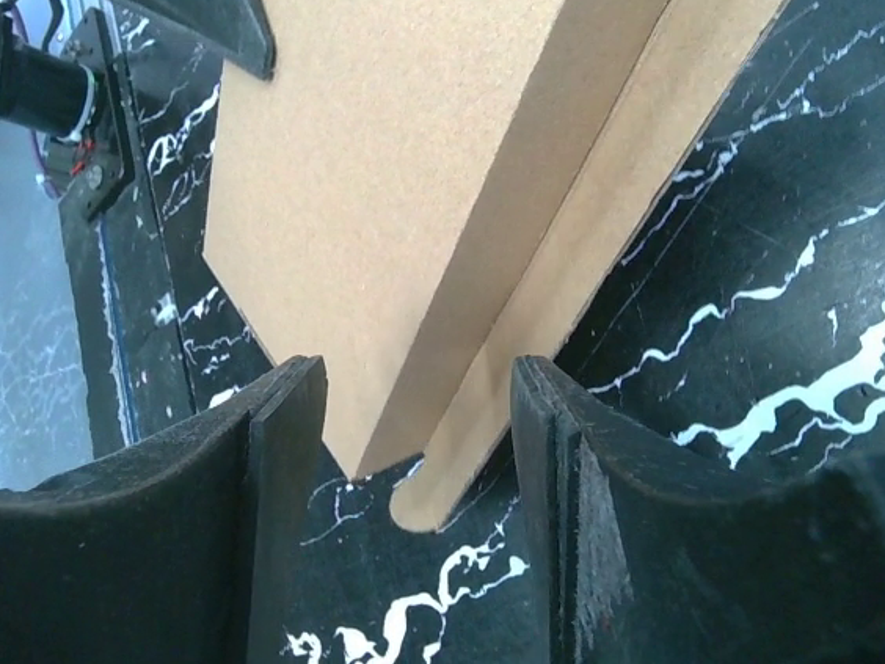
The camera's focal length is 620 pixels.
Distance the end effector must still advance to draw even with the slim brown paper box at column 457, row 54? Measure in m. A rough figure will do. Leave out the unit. 0.05
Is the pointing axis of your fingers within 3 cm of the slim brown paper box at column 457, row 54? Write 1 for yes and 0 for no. 0
